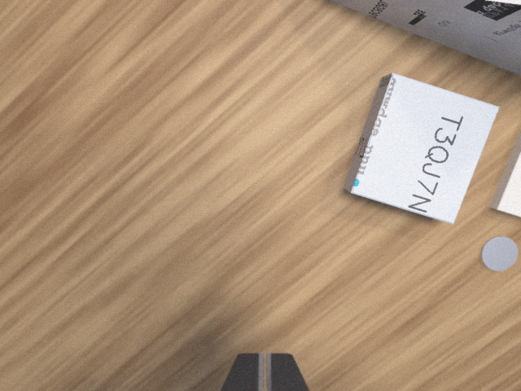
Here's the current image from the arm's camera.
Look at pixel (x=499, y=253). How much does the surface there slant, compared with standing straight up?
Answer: 90°
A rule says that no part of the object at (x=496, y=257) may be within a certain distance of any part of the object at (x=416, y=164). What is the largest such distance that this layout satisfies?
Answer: 3 centimetres
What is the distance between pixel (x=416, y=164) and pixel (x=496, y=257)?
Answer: 8 centimetres
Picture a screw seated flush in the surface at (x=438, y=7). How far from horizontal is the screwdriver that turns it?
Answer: 0°
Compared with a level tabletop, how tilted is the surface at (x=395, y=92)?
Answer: 0°
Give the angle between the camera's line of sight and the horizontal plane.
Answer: 81°
